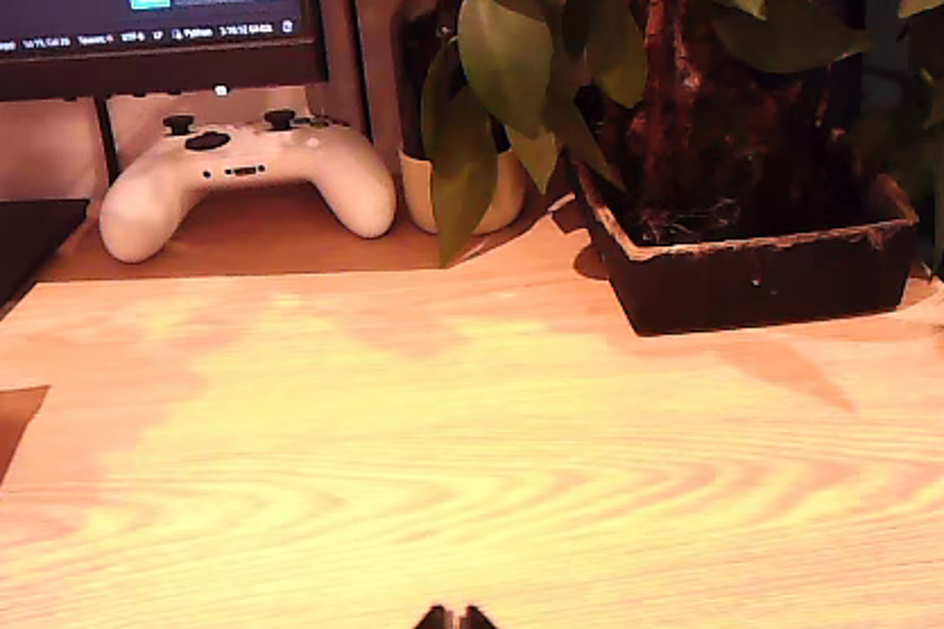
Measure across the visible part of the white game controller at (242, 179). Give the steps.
True size: about 14.6 cm
Opposite edges: (108, 193), (382, 165)
Size in the image = sqrt((382 - 108)^2 + (193 - 165)^2) = 275 px
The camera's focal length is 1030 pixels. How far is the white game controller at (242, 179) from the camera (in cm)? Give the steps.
Distance = focal length * true size / size in the image = 1030 * 14.6 / 275 = 54.7 cm
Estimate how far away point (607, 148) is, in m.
0.461
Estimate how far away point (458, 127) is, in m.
0.486
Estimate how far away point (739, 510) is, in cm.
34.7
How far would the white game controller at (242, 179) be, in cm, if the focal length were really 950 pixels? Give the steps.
Distance = focal length * true size / size in the image = 950 * 14.6 / 275 = 50.4 cm
